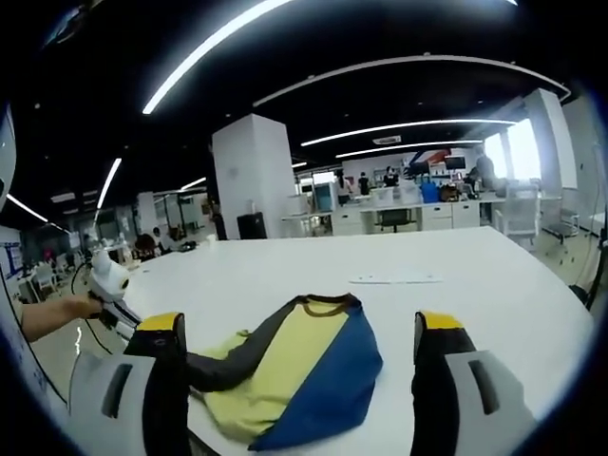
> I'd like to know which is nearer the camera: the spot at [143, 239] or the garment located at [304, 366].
The garment located at [304, 366]
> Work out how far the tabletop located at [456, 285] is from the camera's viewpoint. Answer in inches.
16.3 inches
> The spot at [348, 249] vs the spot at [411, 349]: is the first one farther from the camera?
Yes
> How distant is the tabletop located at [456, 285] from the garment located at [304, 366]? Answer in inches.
17.8 inches
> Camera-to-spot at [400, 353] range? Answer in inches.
10.8 inches
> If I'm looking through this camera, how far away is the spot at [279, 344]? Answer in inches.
13.5 inches
